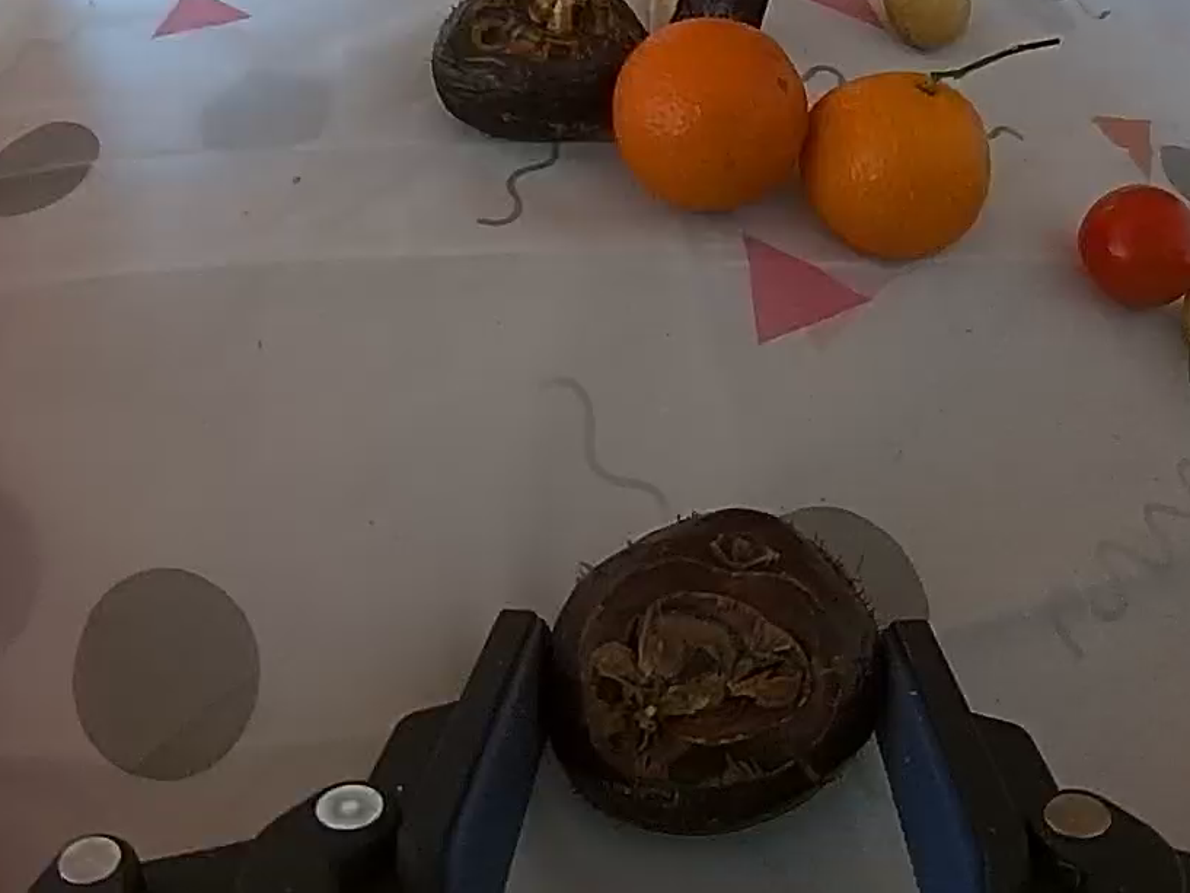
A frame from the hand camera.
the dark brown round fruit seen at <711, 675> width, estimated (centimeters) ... 4.2
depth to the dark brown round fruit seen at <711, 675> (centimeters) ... 10.1
